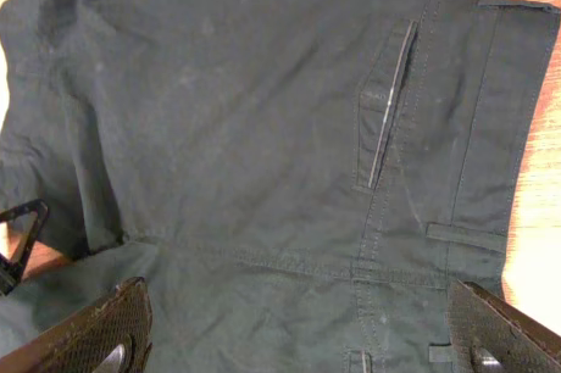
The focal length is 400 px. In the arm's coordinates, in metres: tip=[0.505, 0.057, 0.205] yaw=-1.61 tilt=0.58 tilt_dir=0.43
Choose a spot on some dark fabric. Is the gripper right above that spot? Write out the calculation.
Dark fabric: at (264, 135)
Where the gripper would land: (389, 221)
Offset right in the image ≈ -0.104 m
Offset up in the image ≈ 0.069 m
Image right, in the arm's axes = (cos(yaw), sin(yaw)) = (cos(-1.61), sin(-1.61)) = (-0.039, -0.999)
Image up, in the arm's axes = (-sin(yaw), cos(yaw)) = (0.999, -0.039)
Move = offset right × image right + offset up × image up = -0.104 × (-0.039, -0.999) + 0.069 × (0.999, -0.039) = (0.073, 0.101) m
Target = tip + move = (0.505, 0.057) + (0.073, 0.101) = (0.578, 0.158) m
Length of the move = √(0.073² + 0.101²) = 0.125 m
Lined up (within 0.02 m)? 0.125 ≥ 0.02, so no
